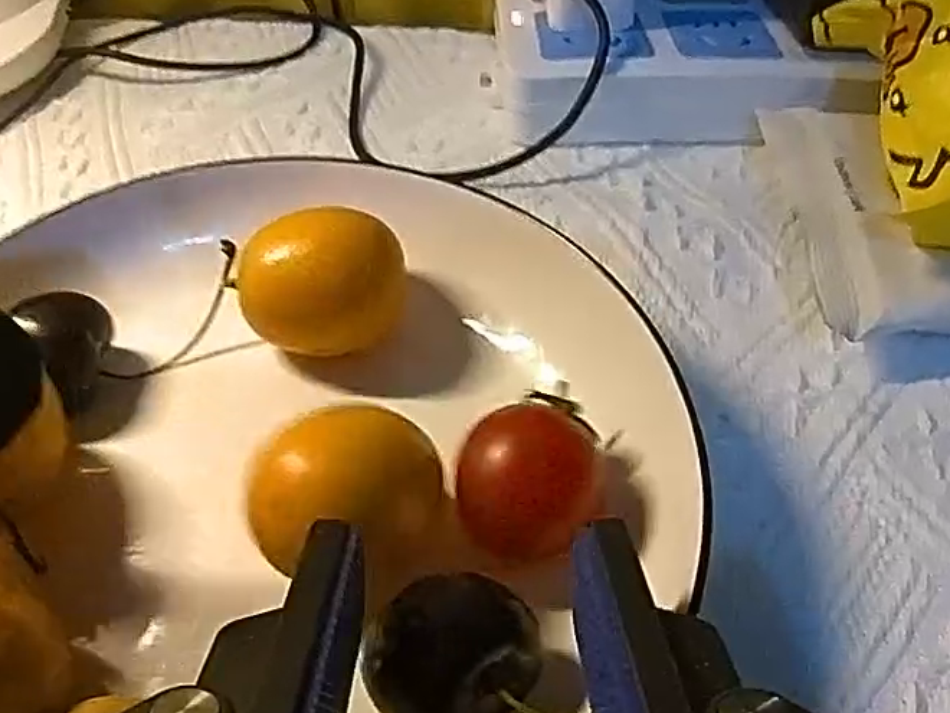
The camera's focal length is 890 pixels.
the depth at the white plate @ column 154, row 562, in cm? 15.9 cm.
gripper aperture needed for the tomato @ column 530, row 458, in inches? 1.0 in.
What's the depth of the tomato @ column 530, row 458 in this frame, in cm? 14.7 cm.
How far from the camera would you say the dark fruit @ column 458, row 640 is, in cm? 12.5 cm.
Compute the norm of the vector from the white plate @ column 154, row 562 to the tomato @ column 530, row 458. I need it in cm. 7.6 cm.
